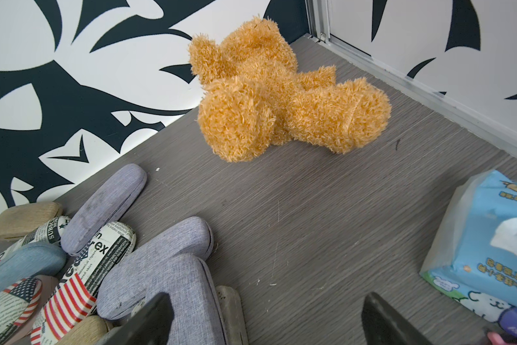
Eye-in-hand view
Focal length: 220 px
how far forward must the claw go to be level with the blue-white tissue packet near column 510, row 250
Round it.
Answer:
Around 5 cm forward.
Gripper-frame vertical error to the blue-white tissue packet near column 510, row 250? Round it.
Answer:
It's 2 cm down in the gripper's frame.
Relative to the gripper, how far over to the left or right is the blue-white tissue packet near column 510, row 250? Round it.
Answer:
Probably 17 cm right.
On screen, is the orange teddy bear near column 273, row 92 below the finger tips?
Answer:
No.
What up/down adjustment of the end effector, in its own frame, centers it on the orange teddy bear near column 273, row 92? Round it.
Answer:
Move the gripper 5 cm up.
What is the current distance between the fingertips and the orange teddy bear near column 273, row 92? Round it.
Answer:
24 cm.
